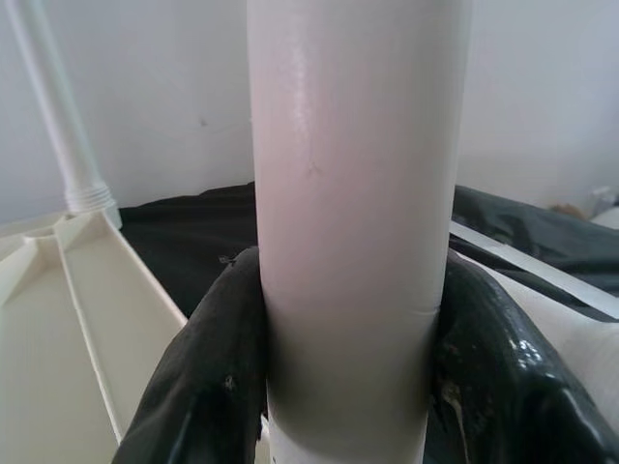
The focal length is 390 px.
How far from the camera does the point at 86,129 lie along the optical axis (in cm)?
43.1

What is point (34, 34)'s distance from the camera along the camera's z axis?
389mm

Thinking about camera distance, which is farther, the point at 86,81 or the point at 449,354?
the point at 86,81

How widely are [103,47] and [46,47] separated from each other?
5.1 cm

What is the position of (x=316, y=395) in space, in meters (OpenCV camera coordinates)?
(0.001, 0.031, 0.071)

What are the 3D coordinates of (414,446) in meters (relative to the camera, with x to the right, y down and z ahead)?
(0.020, 0.042, 0.075)

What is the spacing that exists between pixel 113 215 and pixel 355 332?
43.1 centimetres

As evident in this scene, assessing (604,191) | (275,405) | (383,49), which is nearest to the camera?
(383,49)

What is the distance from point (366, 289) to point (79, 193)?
1.551 feet

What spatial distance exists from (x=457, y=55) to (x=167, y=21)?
1.505 feet

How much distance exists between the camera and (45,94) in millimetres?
407

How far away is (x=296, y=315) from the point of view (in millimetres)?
67

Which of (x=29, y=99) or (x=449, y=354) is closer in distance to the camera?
(x=449, y=354)

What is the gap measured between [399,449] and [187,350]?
0.147 ft

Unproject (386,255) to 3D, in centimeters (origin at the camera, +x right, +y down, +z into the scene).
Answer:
(1.2, 0.4, 6.2)

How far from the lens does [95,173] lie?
0.447 meters

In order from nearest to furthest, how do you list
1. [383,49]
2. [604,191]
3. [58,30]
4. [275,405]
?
[383,49] < [275,405] < [58,30] < [604,191]

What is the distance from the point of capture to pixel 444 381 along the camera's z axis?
6.7cm

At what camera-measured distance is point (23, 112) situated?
1.330 ft

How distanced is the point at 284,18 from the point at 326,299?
44mm

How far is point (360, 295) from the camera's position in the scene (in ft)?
0.207

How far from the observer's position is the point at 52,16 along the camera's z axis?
1.282ft

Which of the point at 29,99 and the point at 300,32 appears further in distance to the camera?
the point at 29,99
